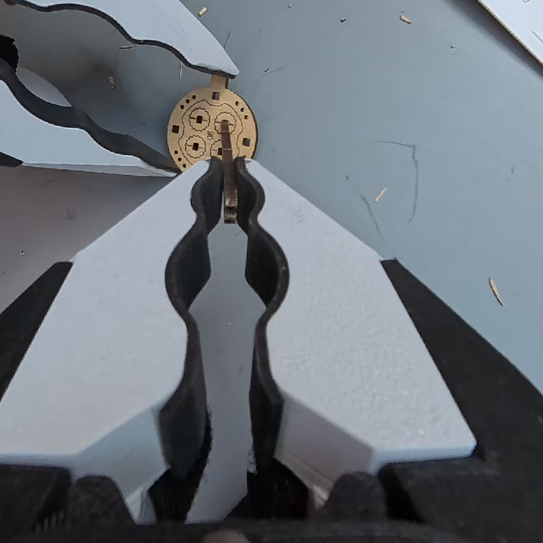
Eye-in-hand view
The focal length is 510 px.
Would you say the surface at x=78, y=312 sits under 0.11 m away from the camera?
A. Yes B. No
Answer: A
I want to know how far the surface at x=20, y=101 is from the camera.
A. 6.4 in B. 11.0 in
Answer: A
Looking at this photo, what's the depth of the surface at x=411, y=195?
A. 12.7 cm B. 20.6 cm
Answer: B
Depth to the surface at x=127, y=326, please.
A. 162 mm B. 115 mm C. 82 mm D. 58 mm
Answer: C
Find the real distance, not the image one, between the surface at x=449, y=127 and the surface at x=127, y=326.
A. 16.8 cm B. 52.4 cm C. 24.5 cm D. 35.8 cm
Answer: A
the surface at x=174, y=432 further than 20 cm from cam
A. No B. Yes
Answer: A
